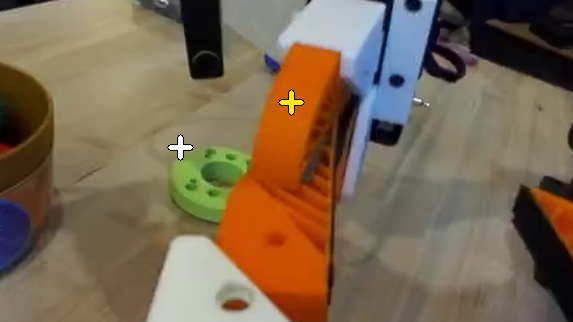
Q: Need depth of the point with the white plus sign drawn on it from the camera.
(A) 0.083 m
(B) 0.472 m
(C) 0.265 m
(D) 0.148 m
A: B
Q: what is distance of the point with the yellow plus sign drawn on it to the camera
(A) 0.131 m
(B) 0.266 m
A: A
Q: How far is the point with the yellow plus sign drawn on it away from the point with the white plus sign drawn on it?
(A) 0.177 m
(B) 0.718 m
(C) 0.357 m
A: C
